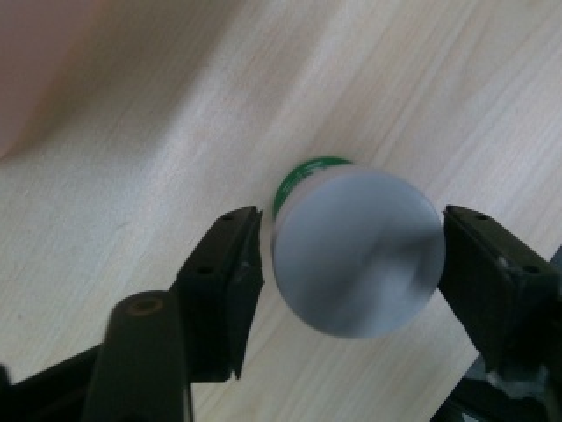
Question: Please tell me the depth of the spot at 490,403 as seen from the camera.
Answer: Around 34 cm.

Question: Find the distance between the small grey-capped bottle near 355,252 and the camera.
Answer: Around 9 cm.

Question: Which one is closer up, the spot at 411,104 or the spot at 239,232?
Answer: The spot at 239,232.

